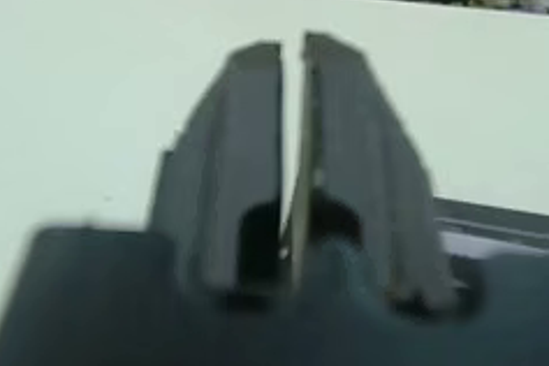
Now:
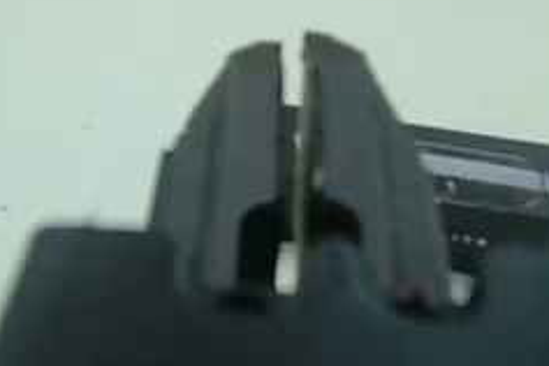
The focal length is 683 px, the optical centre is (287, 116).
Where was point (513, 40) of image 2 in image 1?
[527, 93]
